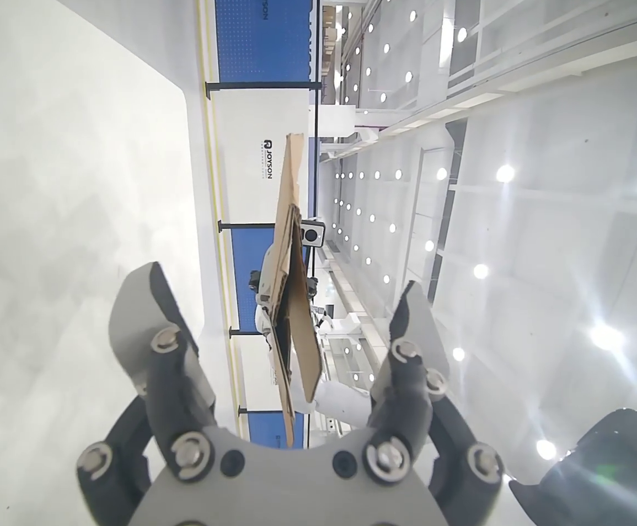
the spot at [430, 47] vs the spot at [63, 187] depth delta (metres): 4.82
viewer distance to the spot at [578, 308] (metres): 3.40
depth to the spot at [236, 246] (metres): 3.29
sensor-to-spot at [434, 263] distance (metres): 5.58
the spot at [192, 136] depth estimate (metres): 2.30
